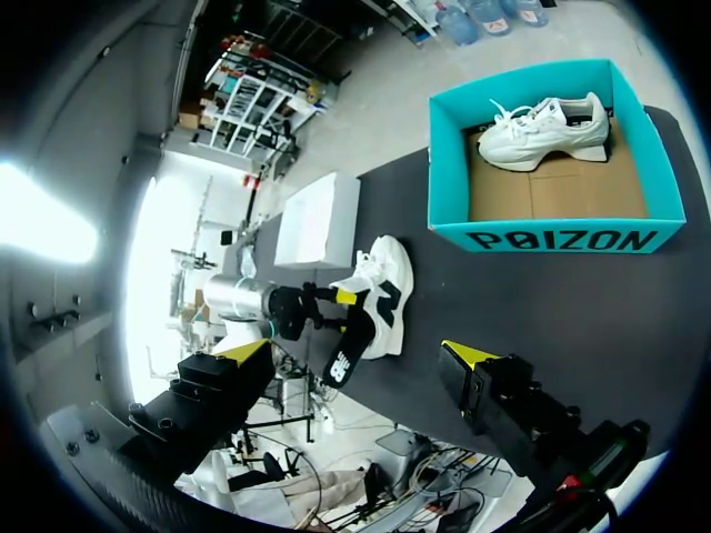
point (511,350) camera depth (centimetres): 33
point (326,456) camera depth (centimetres): 173
point (261,173) camera depth (centimetres): 470
